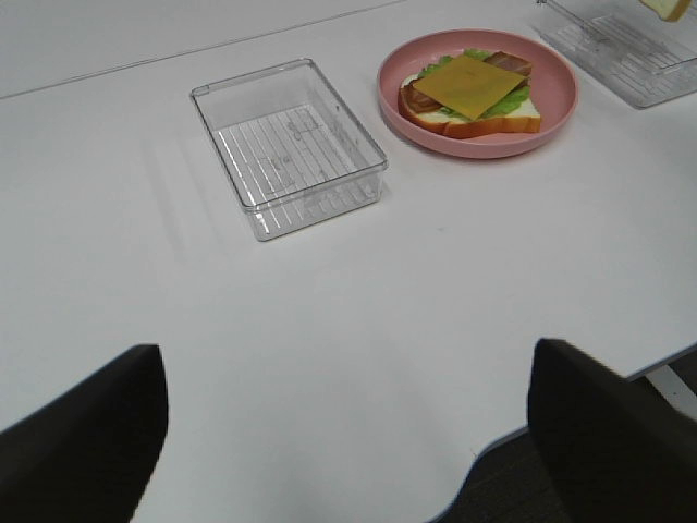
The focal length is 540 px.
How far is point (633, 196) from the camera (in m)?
0.494
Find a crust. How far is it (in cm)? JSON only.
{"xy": [502, 124], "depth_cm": 54.2}
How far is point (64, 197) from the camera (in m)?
0.516
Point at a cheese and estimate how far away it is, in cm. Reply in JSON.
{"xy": [468, 86], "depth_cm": 55.6}
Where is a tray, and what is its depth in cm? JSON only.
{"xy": [303, 163], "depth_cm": 53.8}
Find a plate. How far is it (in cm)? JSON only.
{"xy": [552, 78], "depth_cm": 58.4}
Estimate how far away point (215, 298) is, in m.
0.434
